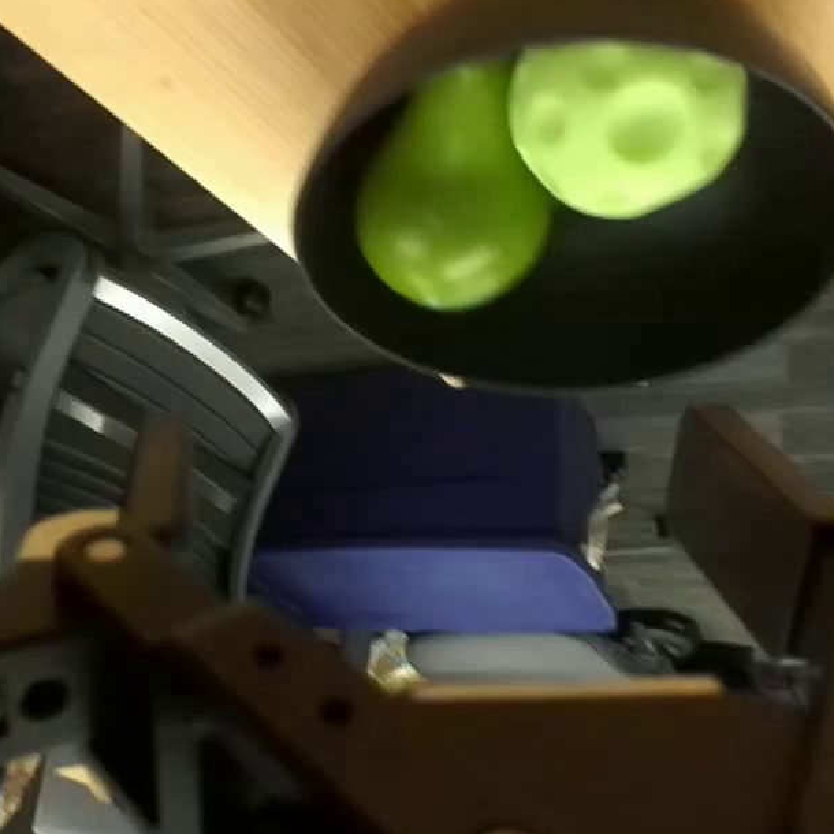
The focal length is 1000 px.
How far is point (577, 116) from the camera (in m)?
0.28
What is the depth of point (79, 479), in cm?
126.6
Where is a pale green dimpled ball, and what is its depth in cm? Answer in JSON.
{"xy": [629, 111], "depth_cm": 27.2}
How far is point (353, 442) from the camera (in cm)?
203.7
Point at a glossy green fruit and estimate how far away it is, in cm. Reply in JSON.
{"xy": [453, 207], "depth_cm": 32.3}
